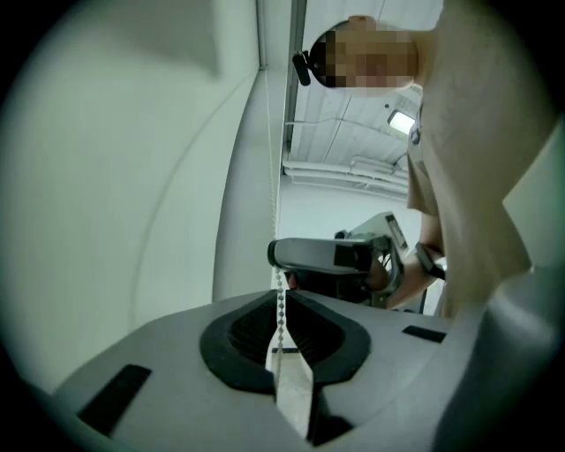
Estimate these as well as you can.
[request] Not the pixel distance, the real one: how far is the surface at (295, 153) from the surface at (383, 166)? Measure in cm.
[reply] 147 cm.
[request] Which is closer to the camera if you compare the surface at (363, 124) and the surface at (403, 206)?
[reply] The surface at (363, 124).
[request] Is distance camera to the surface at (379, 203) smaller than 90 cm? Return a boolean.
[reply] False
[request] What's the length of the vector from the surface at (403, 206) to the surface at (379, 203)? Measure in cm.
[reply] 64 cm.
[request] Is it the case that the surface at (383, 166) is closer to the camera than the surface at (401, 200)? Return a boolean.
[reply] True
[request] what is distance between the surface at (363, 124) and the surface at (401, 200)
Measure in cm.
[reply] 171 cm.
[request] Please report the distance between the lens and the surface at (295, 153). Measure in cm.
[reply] 181 cm.
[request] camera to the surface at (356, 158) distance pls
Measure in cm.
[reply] 187 cm.
